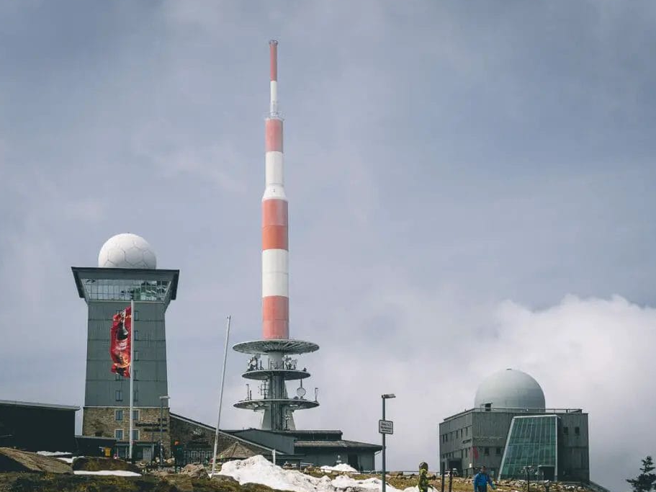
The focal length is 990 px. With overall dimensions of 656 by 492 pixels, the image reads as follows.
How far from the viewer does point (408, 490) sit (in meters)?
53.6

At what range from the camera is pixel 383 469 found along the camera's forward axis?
3831cm

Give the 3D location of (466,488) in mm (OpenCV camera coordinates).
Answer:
(8630, 15102, 61276)

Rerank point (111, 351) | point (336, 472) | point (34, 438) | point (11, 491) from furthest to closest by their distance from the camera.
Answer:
point (336, 472) > point (111, 351) > point (34, 438) > point (11, 491)

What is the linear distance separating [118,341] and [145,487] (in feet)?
84.2

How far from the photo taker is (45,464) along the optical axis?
32411mm

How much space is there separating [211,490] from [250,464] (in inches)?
837

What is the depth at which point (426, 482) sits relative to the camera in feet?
137

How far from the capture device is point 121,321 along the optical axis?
55903mm

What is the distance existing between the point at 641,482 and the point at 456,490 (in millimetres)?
16730

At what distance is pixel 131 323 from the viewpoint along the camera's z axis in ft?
180

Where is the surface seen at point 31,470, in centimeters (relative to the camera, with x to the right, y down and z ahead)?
(-957, 725, 3182)

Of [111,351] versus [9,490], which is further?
[111,351]

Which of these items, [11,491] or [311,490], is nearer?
[11,491]

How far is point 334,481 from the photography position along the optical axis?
57.2 m

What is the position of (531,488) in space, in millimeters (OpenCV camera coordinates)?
(13896, 16498, 66895)

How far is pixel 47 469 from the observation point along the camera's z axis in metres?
32.2

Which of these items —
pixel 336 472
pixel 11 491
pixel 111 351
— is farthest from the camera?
pixel 336 472

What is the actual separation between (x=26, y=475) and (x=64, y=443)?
11.9 m

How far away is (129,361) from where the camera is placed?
54970mm

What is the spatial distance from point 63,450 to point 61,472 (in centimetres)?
1113

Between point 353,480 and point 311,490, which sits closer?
point 311,490

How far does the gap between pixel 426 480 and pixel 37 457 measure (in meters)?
16.8
